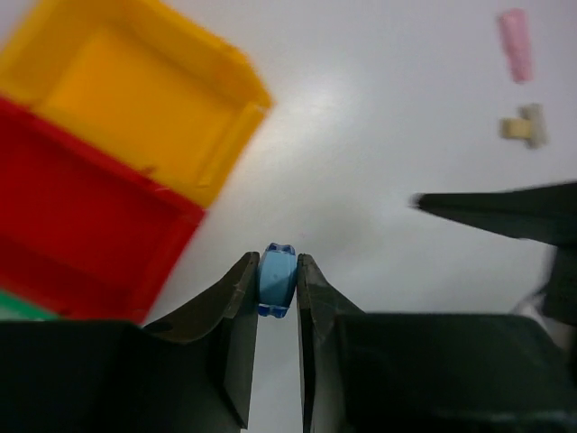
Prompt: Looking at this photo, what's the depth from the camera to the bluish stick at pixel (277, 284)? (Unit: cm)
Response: approx. 12.5 cm

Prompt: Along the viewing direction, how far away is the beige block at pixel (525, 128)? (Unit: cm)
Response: approx. 42.8 cm

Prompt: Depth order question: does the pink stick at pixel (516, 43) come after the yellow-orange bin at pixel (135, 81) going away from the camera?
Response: yes

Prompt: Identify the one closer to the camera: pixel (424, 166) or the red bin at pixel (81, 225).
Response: the red bin at pixel (81, 225)

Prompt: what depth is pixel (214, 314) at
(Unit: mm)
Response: approx. 83 mm

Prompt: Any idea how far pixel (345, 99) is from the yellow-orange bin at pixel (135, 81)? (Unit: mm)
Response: approx. 211 mm

